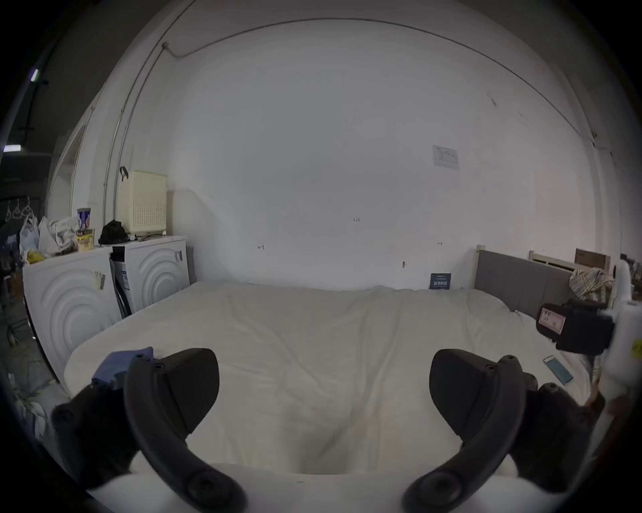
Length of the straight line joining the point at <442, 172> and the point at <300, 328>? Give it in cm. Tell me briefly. About 134.2 cm.
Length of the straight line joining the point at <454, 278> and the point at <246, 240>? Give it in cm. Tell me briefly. About 155.2 cm.
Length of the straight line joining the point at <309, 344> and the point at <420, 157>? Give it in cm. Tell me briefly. About 132.4 cm.
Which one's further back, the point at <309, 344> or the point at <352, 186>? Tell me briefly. The point at <352, 186> is deeper.
